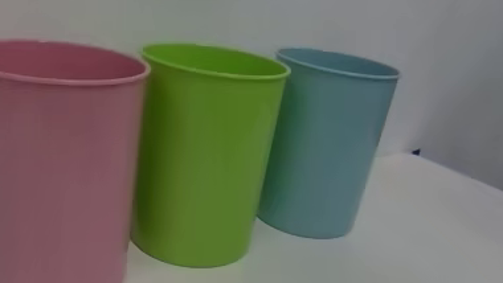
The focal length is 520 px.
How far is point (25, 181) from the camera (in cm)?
41.1
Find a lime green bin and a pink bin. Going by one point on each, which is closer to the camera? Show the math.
Lime green bin: pixel (207, 134), depth ≈ 50.4 cm
Pink bin: pixel (52, 154), depth ≈ 40.4 cm
Comparison: 40.4 < 50.4
Closer: pink bin
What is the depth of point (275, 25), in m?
0.702
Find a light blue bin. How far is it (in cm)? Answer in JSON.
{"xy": [330, 124], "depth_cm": 59.9}
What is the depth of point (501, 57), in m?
1.109
